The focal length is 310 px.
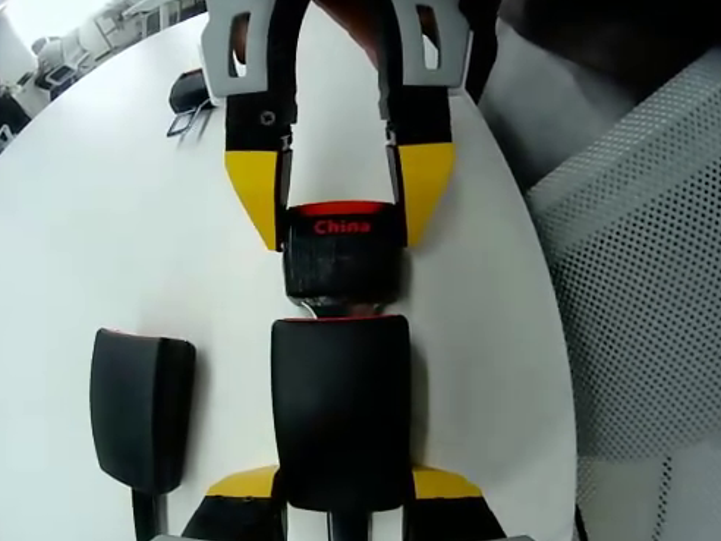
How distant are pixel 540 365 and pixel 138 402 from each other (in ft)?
0.615

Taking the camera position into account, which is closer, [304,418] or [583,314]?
[304,418]

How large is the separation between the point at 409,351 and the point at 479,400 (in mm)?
50

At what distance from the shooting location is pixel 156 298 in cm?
14.6

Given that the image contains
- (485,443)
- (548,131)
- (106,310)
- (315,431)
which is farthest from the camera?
(548,131)

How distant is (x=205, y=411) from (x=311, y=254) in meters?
0.090

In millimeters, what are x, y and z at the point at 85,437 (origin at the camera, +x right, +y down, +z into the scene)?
(-169, 95, 113)

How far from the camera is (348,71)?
21.9 cm

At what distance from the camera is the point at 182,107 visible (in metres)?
0.199

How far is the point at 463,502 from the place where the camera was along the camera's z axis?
0.215 feet

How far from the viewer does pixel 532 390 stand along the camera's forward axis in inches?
4.97

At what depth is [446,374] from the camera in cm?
13.0

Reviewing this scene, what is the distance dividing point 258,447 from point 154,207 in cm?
16.3

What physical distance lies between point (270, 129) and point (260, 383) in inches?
4.25

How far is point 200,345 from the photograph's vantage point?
0.136 meters

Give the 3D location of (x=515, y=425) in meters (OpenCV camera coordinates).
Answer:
(0.075, 0.070, 0.120)

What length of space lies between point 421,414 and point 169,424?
0.114 m

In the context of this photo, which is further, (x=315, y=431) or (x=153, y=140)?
(x=153, y=140)

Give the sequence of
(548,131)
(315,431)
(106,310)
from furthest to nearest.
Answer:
(548,131) → (106,310) → (315,431)

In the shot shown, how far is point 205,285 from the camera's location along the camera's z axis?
0.487 ft

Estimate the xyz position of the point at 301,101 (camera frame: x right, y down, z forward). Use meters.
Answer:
(-0.041, -0.126, 0.202)

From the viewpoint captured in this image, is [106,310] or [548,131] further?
[548,131]

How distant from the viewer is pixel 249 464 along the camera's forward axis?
114 mm
